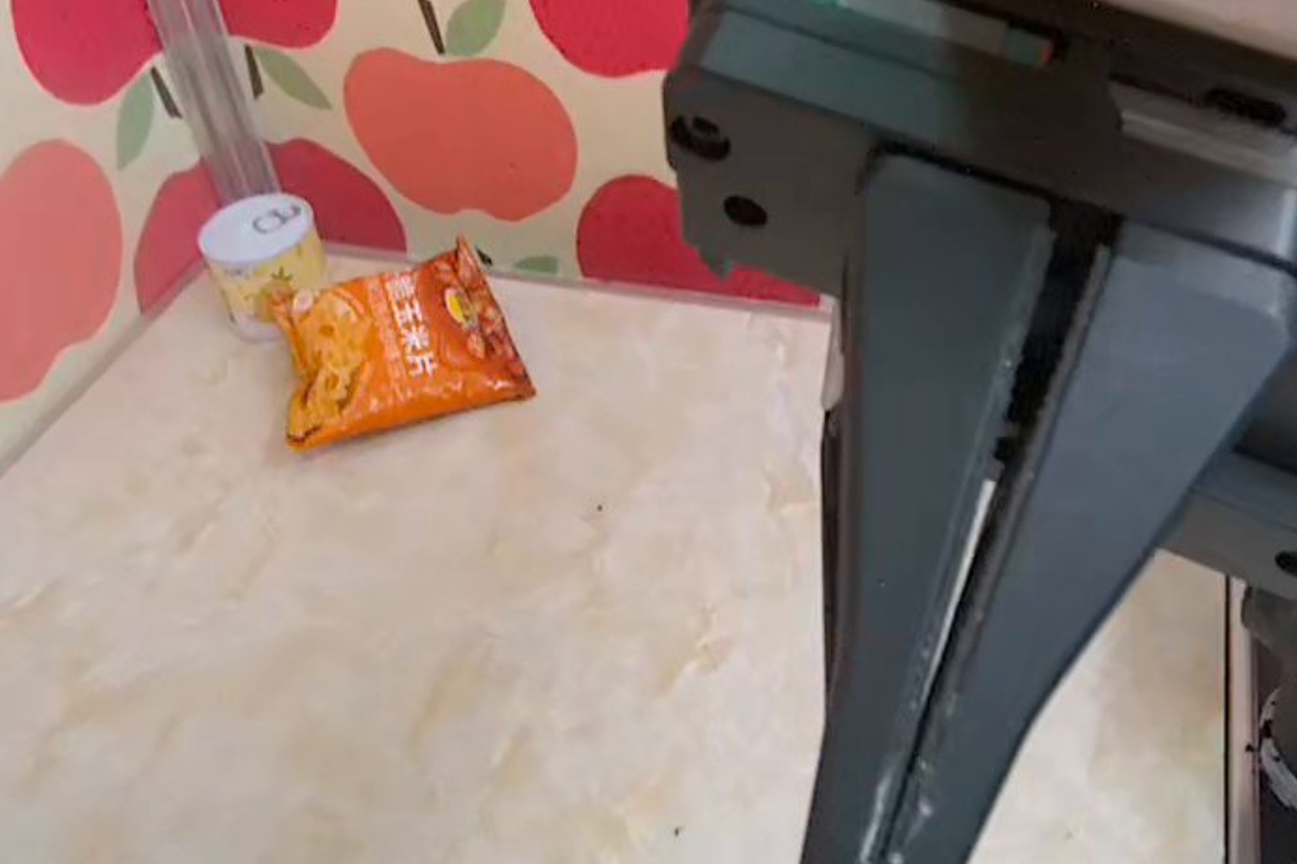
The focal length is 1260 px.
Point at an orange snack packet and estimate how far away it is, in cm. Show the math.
Position in the image: (403, 351)
Edge pixels: (297, 367), (503, 317)
Apparent size = sqrt((503 - 297)**2 + (367 - 317)**2) = 212 px
Actual size ~ 12.8 cm
Depth = focal length * actual size / apparent size = 1260 * 12.8 / 212 = 76.1 cm
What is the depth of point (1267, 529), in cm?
16.5
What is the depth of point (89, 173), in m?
0.874
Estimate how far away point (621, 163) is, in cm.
88.4
